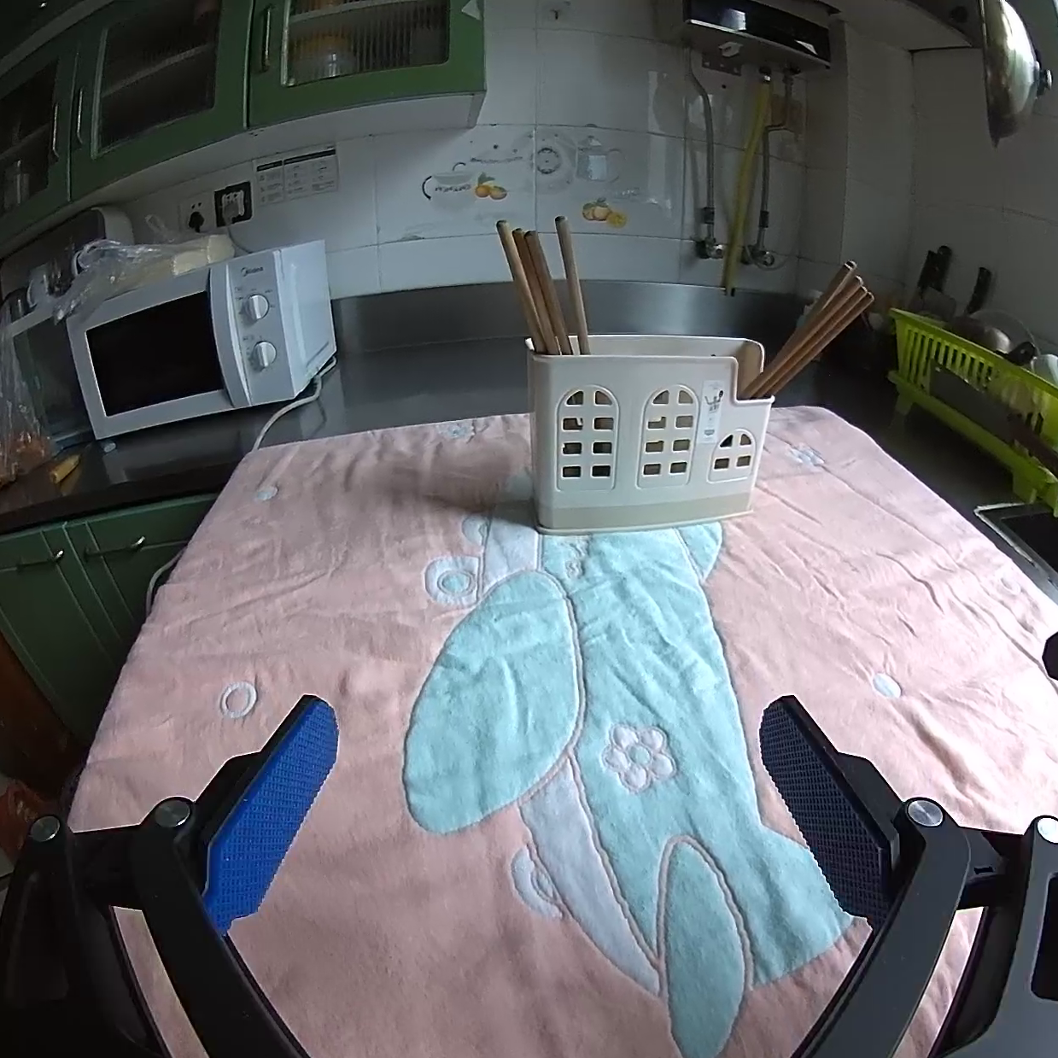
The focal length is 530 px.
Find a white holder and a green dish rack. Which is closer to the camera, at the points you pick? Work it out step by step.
White holder: pixel (641, 429), depth ≈ 37.3 cm
Green dish rack: pixel (936, 368), depth ≈ 64.1 cm
Depths: 37.3 < 64.1
Answer: white holder
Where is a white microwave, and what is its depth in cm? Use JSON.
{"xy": [238, 333], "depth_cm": 63.7}
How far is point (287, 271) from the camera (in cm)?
64.5
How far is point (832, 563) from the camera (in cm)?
38.4
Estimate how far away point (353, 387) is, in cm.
79.2
